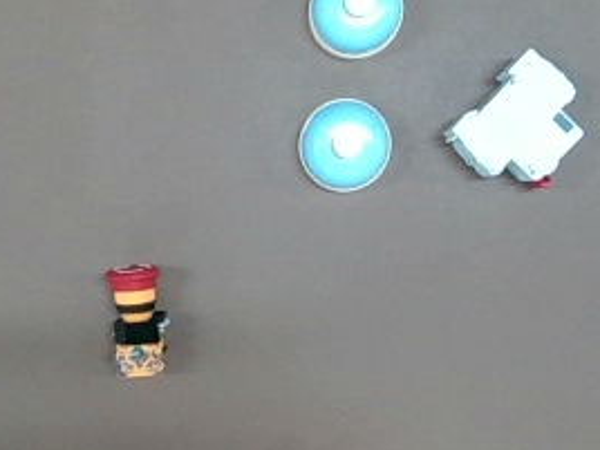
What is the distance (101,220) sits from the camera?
2.045 feet

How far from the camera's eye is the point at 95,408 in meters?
0.627

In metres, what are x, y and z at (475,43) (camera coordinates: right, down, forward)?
(0.120, -0.123, 0.627)

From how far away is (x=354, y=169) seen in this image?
602 millimetres

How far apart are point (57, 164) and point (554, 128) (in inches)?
13.50

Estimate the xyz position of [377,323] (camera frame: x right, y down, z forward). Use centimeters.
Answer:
(5.5, 7.2, 63.1)

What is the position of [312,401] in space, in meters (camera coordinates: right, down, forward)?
(0.009, 0.131, 0.631)

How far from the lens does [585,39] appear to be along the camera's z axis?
628 millimetres

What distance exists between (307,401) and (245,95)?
0.740 ft

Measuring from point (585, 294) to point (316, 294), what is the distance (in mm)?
191

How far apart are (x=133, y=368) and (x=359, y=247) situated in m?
0.183

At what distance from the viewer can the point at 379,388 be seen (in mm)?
632

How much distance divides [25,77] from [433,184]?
300 millimetres

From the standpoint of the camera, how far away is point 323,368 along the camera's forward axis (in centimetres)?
63.0

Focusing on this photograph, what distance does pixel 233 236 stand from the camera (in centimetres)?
62.7

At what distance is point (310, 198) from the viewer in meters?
0.628

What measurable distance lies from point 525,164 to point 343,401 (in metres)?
0.208

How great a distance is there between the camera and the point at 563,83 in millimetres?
594
